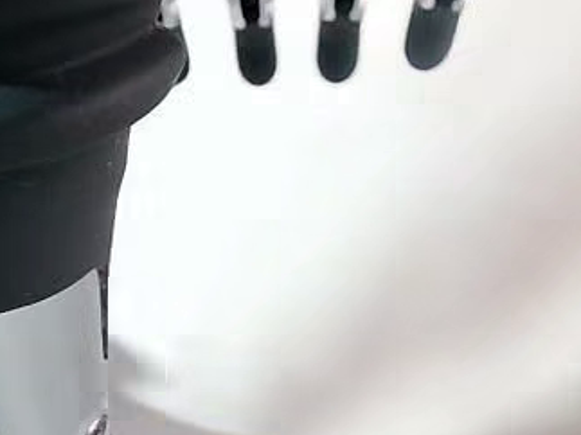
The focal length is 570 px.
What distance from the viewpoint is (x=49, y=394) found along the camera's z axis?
0.238 ft

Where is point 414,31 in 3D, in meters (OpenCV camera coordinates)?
(0.038, -0.056, 0.175)

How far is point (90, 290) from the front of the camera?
0.071 metres

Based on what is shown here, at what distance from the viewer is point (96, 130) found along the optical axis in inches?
2.23

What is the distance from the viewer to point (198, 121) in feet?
1.101

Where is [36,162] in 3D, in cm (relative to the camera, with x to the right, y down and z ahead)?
(-2.4, -0.5, 5.3)

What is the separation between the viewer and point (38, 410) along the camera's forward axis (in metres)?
0.073

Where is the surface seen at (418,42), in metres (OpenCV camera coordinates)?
(0.039, -0.054, 0.177)

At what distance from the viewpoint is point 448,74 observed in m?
0.301

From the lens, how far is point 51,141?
5.3 centimetres

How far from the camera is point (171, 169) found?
12.94 inches

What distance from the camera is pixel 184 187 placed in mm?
323
